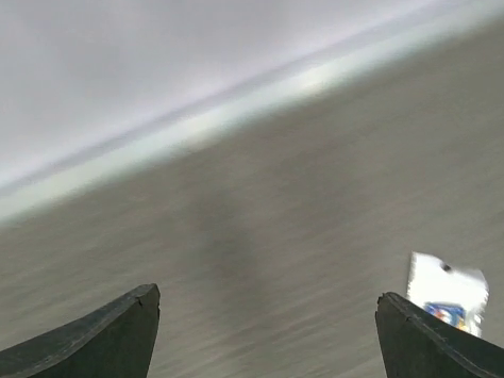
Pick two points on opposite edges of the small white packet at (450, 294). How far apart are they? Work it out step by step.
Actual size: about 5.8 cm
Edge pixels: (407, 280), (485, 305)
Size in pixels = sqrt((485 - 407)^2 + (305 - 280)^2) = 82 px
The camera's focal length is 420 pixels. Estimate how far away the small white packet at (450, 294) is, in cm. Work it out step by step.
Depth = focal length * actual size / size in pixels = 420 * 5.8 / 82 = 29.7 cm
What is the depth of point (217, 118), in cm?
33.3
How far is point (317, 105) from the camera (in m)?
0.332
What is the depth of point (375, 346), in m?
0.304
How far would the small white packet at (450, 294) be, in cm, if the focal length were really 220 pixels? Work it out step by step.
Depth = focal length * actual size / size in pixels = 220 * 5.8 / 82 = 15.6 cm
